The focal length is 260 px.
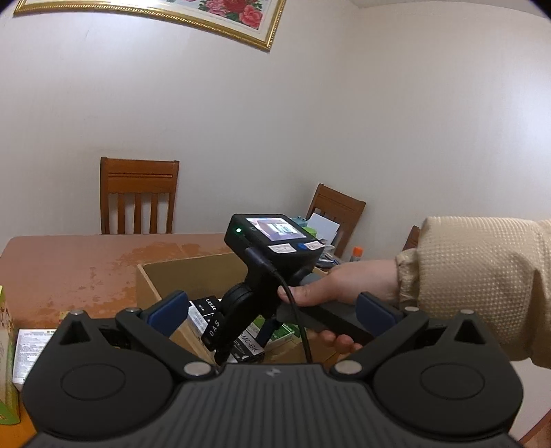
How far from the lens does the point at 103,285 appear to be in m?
0.42

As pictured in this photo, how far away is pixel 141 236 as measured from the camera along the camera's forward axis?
2.187ft

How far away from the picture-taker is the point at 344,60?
4.441 ft

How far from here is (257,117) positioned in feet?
4.12

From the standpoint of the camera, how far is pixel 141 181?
1.02 metres

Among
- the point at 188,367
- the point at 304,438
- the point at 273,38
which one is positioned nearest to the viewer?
the point at 304,438

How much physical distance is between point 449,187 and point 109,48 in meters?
1.65

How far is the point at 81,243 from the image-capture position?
530 mm

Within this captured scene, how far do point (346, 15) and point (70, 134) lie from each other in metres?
1.74

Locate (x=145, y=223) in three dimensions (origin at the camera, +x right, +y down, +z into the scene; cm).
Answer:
(-61.4, -3.5, 112.6)

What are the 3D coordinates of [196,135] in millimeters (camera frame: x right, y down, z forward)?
(-370, -452, 1135)

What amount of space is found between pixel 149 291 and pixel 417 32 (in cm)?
168.2

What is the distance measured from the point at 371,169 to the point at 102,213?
1.38 m

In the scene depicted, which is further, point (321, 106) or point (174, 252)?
point (321, 106)

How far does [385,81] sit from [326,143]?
55.8 centimetres

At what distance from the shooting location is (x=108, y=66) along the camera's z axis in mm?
762

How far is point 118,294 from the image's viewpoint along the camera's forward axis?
41.6cm

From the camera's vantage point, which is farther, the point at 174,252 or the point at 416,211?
the point at 416,211

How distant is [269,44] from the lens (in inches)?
42.41

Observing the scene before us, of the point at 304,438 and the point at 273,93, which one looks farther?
the point at 273,93

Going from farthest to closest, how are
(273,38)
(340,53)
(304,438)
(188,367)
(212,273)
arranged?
(340,53) → (273,38) → (212,273) → (188,367) → (304,438)

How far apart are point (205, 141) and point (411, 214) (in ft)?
3.55

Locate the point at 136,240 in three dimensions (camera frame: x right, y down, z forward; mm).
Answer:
(-377, 26, 638)
